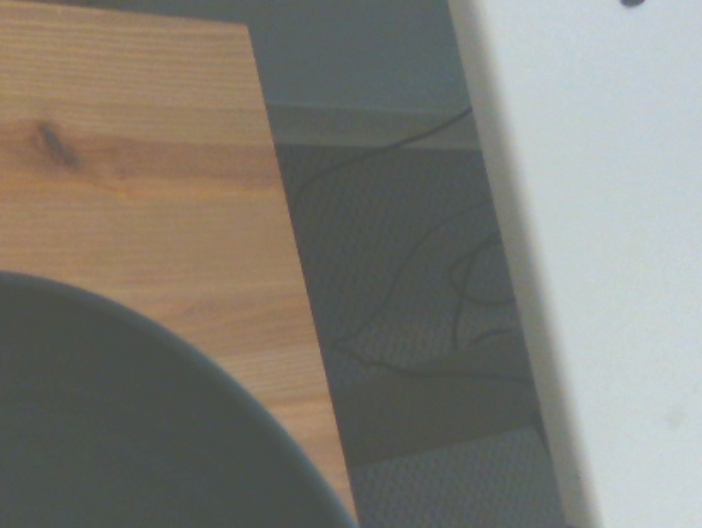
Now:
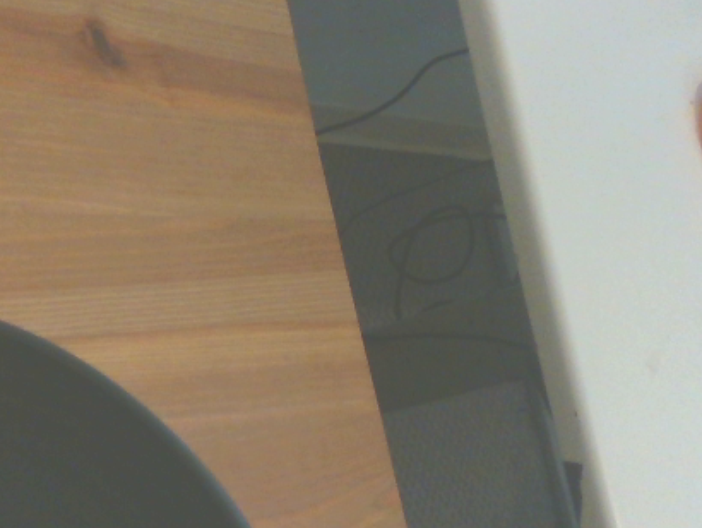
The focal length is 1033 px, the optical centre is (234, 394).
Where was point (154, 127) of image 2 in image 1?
[109, 221]
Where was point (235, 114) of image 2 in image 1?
[198, 198]
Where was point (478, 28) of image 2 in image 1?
[479, 79]
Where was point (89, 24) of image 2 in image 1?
[41, 128]
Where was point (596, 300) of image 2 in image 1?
[608, 354]
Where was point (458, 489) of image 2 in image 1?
[554, 498]
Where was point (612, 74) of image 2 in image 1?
[639, 111]
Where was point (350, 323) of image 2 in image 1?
[321, 397]
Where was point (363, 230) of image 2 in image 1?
[453, 234]
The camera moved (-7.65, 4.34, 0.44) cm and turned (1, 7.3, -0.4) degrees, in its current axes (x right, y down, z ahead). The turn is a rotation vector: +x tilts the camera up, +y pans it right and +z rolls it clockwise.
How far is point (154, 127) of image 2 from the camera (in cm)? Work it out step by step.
Match in image 1: (109, 221)
Lens distortion: small
Without the rotation = (109, 221) rotated by (-1, -7.3, 0.4) degrees = (-26, 234)
Shift in x = -26 - 154 = -180 px
Pixels from centre = -26 - 234 = -260 px
Depth = (focal length · move right - pixels from centre · move ahead) / shift = (1033 · (-7.65) - (-260) · 0.44) / (-180) = (-7902.45 - (-114.4)) / (-180) = -7788.05 / (-180) = 43.3 cm
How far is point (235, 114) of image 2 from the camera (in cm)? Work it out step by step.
Match in image 1: (198, 198)
Lens distortion: small
Without the rotation = (198, 198) rotated by (-1, -7.3, 0.4) degrees = (67, 214)
Shift in x = 67 - 235 = -168 px
Pixels from centre = 67 - 234 = -167 px
Depth = (focal length · move right - pixels from centre · move ahead) / shift = (1033 · (-7.65) - (-167) · 0.44) / (-168) = (-7902.45 - (-73.48)) / (-168) = -7828.97 / (-168) = 46.6 cm
